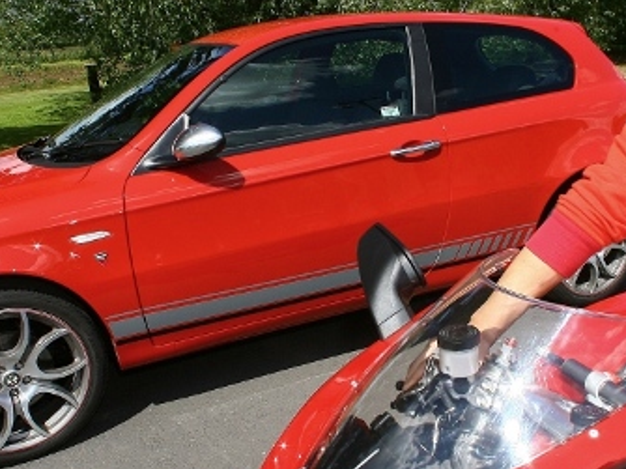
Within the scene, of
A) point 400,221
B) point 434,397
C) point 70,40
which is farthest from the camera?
point 70,40

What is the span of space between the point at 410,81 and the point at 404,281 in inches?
102

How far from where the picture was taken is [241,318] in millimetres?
3923

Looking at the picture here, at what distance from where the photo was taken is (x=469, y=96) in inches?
172

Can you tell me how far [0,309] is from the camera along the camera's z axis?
3.50 metres

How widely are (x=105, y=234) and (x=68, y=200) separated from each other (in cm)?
21

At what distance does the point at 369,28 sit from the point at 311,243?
123 cm

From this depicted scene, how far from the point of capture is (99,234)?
11.9 feet

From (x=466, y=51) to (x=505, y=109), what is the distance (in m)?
0.39

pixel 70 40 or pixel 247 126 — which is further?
pixel 70 40

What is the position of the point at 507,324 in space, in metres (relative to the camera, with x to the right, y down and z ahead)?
(0.38, 0.17, 1.57)

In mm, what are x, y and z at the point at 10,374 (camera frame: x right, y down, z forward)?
(-1275, 595, 3563)

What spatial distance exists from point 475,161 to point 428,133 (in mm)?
298

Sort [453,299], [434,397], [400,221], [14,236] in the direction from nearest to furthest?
[434,397] < [453,299] < [14,236] < [400,221]

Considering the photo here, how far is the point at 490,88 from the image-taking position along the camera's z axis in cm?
444

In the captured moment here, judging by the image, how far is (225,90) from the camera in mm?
3989

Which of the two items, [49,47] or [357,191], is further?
[49,47]

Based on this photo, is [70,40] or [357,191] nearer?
[357,191]

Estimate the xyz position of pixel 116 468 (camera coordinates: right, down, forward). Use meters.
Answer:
(-0.81, 0.97, 3.46)

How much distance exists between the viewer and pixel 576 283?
15.0 ft

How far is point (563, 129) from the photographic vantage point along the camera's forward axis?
448cm

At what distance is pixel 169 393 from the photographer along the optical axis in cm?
410

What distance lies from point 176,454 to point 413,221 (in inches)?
63.7
